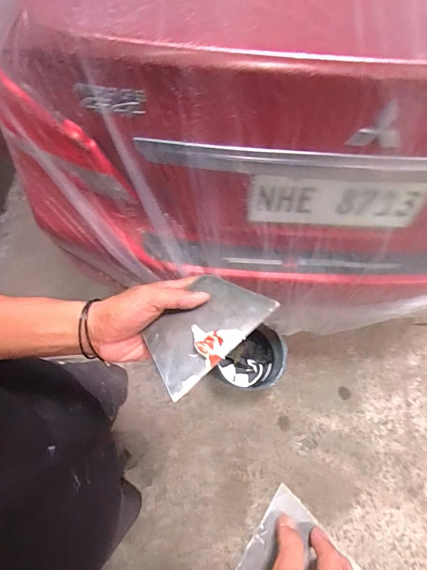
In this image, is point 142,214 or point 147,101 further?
point 142,214

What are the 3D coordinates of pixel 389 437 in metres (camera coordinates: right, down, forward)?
(0.716, 0.619, 1.357)

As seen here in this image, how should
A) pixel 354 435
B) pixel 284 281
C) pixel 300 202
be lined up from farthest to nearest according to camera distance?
pixel 354 435 > pixel 284 281 > pixel 300 202

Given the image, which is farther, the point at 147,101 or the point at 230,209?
the point at 230,209

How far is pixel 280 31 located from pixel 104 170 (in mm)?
421

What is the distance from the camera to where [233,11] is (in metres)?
0.51

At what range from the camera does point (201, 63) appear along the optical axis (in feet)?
1.69

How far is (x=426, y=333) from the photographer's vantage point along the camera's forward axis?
1527 mm

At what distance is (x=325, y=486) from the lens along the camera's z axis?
4.195 ft

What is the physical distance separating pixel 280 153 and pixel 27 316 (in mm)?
496

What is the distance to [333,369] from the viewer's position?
1453 millimetres

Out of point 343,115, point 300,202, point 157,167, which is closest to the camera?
point 343,115

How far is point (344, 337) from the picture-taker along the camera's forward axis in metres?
1.50

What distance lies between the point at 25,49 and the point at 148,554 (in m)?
1.48

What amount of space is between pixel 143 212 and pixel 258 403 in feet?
3.10

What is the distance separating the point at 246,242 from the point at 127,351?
534mm

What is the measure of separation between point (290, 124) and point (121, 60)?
0.29m

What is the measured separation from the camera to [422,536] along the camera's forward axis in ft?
4.05

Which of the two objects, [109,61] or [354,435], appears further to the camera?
[354,435]

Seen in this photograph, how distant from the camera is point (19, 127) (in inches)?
27.54

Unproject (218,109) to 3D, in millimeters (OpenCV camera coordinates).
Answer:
(9, -288, 548)

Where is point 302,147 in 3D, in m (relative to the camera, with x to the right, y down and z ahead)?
(0.161, -0.248, 0.604)

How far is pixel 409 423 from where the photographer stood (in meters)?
1.38
